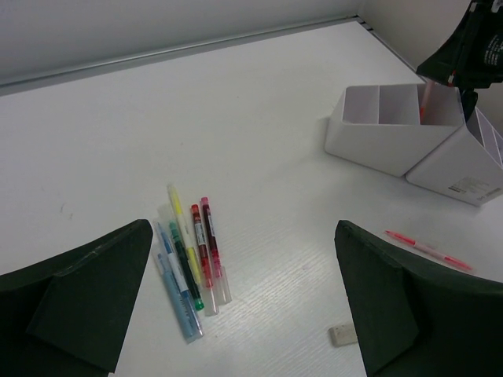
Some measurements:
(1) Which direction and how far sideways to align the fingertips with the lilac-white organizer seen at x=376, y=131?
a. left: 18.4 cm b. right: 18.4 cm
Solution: b
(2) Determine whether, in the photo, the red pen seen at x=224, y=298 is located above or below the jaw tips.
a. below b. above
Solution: a
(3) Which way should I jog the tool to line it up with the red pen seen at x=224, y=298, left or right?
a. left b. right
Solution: a
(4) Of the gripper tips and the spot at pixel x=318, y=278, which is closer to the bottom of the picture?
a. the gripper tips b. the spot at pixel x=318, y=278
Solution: b
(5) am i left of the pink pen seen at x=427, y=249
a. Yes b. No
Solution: a
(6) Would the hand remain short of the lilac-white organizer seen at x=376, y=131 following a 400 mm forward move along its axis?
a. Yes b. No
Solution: b
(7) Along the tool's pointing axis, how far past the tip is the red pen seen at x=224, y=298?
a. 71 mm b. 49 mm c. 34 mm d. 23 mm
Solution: b
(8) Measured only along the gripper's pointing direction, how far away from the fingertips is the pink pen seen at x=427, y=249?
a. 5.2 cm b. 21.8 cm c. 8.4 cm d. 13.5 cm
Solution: d
